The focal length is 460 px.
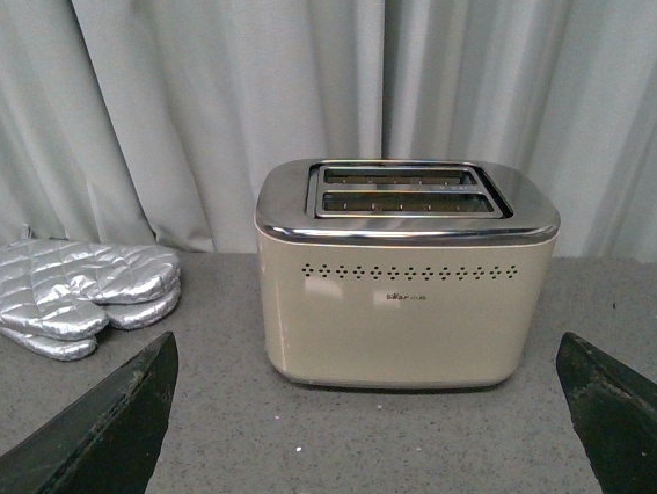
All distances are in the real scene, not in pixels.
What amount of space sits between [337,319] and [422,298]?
71 mm

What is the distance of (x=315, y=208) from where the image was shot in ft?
1.22

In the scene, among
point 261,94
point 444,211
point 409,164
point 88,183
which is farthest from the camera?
point 88,183

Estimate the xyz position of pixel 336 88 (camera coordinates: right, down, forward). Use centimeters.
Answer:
(1.0, -19.0, 55.1)

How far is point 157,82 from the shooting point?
53.4 cm

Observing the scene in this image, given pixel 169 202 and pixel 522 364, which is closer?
pixel 522 364

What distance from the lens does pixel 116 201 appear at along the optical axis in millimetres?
601

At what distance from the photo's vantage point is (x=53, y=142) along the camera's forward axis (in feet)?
1.90

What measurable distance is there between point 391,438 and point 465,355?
0.316 feet

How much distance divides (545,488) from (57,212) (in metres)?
0.66

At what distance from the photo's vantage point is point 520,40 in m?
0.50

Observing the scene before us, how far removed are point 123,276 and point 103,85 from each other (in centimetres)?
21.9

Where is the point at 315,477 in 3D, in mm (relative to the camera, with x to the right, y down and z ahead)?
(-10, 183, 367)

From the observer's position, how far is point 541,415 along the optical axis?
41.9cm

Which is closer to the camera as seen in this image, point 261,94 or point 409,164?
point 409,164

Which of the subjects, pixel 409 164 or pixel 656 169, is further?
pixel 656 169

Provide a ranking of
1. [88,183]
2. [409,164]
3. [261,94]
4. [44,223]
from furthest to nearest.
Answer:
[44,223] > [88,183] > [261,94] > [409,164]

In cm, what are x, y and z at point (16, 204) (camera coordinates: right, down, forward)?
(-43.0, -5.8, 62.2)

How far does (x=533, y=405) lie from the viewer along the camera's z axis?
0.43 meters

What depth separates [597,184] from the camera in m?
0.58

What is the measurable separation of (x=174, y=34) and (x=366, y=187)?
0.31 metres

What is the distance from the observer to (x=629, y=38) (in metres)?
0.50

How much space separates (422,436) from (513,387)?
11.1cm
